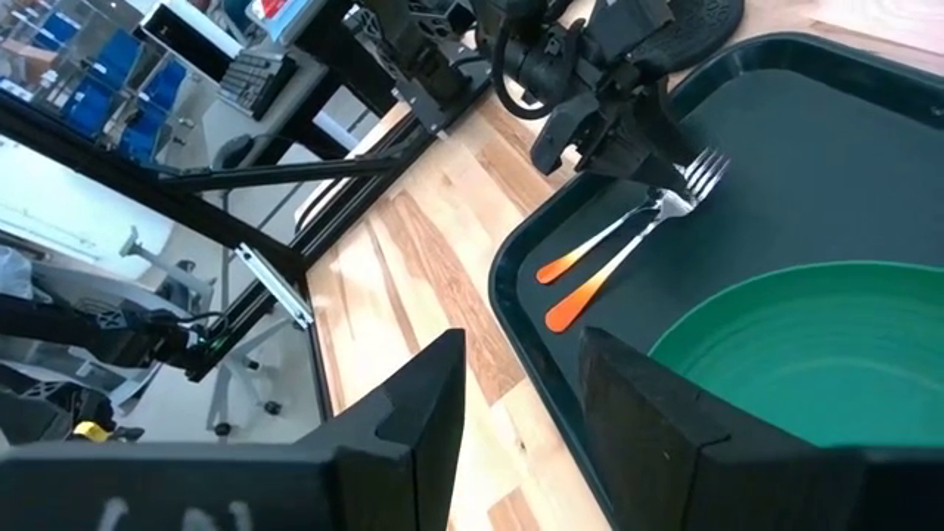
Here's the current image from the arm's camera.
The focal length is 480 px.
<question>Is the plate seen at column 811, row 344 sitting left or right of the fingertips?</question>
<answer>right</answer>
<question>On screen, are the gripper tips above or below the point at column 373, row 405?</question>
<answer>above</answer>
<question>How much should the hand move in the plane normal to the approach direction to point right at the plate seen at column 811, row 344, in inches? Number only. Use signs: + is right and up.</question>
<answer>8.3, -4.0</answer>
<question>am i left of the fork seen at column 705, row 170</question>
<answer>yep</answer>
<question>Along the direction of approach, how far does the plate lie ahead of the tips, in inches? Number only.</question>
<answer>7.1</answer>
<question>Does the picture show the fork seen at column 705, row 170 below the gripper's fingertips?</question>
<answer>nope</answer>
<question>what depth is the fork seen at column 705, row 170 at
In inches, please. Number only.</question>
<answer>16.6</answer>
